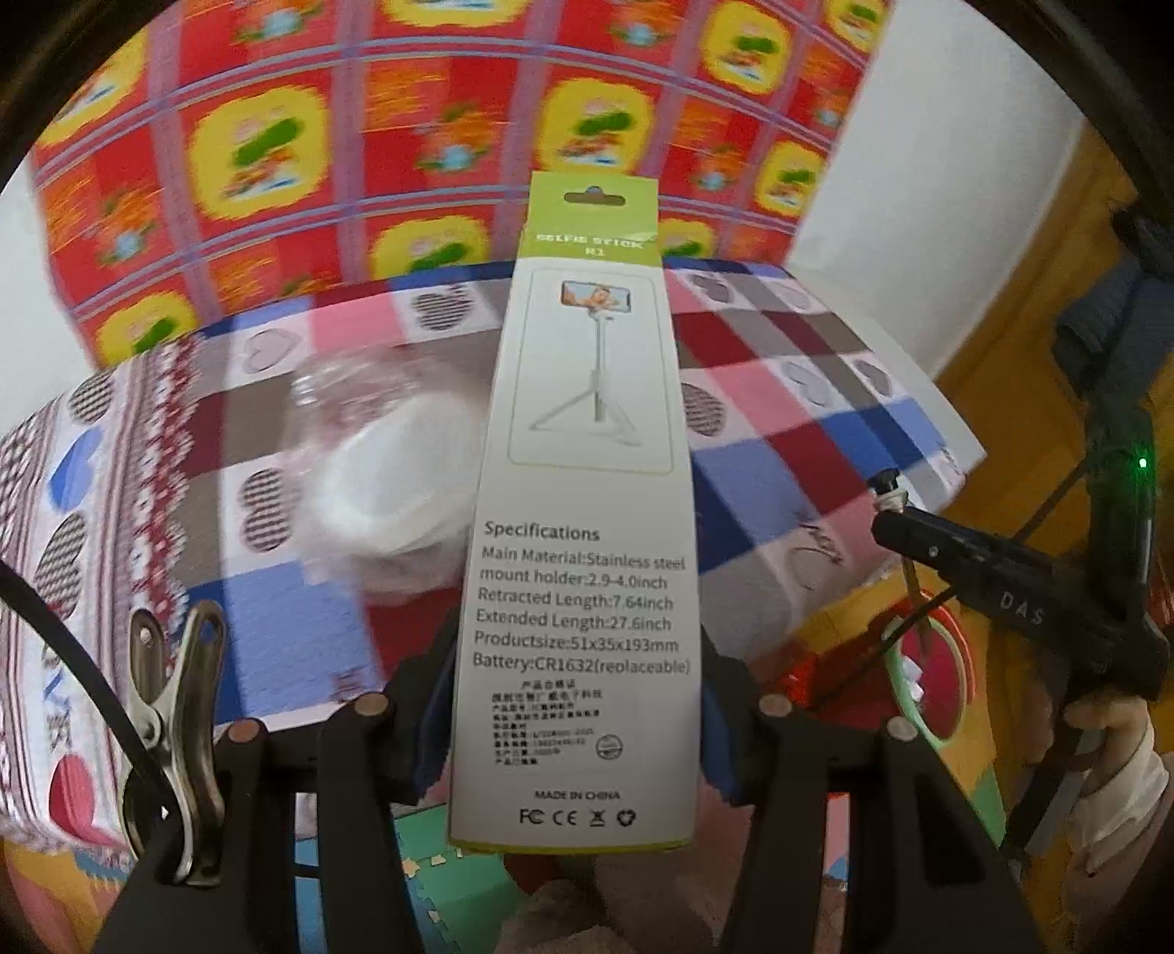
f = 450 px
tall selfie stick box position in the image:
x=588, y=470
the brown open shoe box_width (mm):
not found
